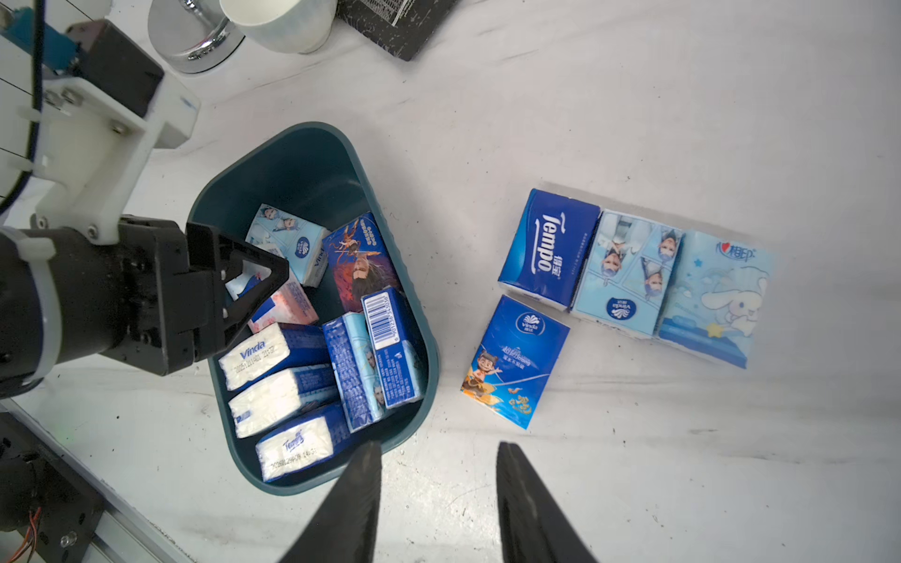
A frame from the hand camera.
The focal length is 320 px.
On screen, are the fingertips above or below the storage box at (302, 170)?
The fingertips appear below the storage box at (302, 170) in the image.
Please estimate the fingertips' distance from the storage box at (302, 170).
10.9 in away.
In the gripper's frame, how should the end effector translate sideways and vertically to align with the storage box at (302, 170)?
Go 5.0 in to the left and 1.7 in up.
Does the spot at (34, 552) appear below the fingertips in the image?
Yes.
